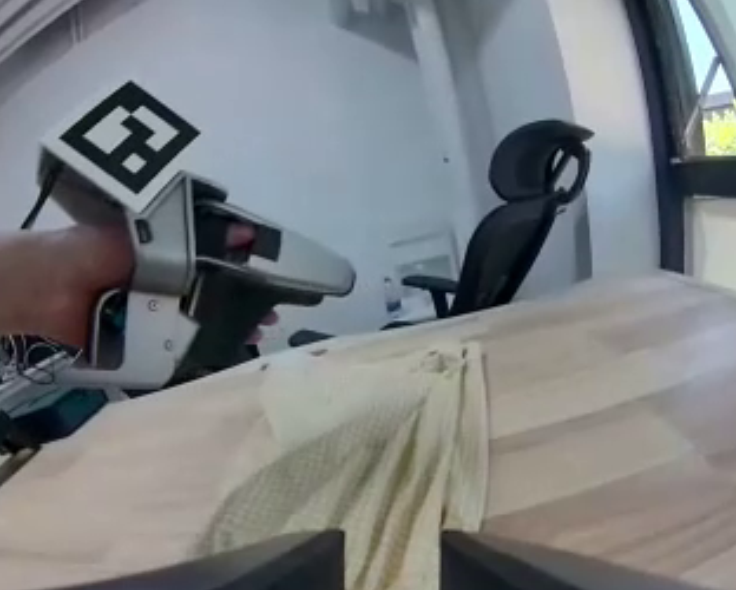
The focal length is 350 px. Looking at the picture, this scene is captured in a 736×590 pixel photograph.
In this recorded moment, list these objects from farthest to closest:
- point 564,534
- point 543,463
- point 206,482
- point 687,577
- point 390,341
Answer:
point 390,341 > point 206,482 > point 543,463 > point 564,534 > point 687,577

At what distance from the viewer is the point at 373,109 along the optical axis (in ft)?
5.933

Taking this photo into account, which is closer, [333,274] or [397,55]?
[333,274]

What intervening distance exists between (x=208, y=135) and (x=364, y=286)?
47.06 inches

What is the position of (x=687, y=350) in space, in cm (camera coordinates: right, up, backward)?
(33.0, -4.5, -28.7)

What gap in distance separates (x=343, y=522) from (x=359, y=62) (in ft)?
6.833

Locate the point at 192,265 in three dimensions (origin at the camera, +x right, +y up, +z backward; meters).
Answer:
(-0.085, 0.016, -0.166)

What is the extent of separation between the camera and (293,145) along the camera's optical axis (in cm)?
184.6

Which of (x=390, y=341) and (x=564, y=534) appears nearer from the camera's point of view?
(x=564, y=534)

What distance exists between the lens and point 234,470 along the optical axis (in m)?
0.297

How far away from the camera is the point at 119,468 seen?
1.152 feet

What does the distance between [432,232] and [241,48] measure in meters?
1.449

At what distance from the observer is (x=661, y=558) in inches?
4.62

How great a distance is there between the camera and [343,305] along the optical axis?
6.560 ft

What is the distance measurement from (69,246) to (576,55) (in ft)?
3.655

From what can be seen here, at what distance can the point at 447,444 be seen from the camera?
254 mm

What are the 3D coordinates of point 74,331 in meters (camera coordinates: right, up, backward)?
(-0.155, -0.014, -0.159)

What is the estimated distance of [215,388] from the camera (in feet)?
1.776

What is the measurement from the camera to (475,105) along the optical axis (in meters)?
1.504

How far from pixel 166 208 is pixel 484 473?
25.2 cm

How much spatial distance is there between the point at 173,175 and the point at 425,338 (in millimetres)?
409

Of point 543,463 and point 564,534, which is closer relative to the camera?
point 564,534

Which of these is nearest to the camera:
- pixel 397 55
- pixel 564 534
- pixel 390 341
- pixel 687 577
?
pixel 687 577
